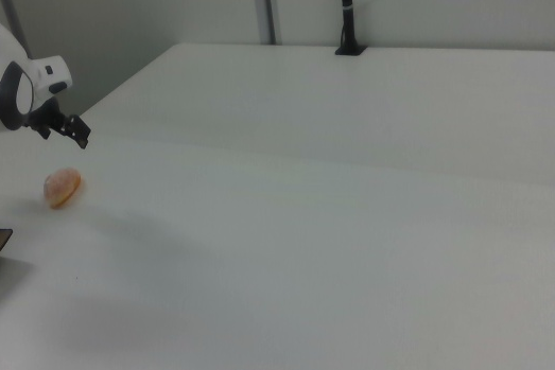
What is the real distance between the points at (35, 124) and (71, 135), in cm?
8.0
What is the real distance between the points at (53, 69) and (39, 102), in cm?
6.5
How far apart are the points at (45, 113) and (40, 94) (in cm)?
5.7
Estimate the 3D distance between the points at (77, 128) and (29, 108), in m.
0.18
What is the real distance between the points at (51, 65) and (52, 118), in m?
0.10
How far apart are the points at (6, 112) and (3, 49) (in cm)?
10.6
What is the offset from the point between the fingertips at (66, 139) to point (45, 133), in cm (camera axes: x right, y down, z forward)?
-4.4, -1.3, 0.1
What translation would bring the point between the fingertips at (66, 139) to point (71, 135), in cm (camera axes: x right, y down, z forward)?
2.6, -0.4, -6.9
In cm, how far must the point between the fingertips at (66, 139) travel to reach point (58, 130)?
8.4
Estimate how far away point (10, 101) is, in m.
1.03
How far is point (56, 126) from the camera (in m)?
1.26
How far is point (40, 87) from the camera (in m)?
1.14
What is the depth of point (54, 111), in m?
1.22
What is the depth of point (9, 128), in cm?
104.6
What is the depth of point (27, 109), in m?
1.07
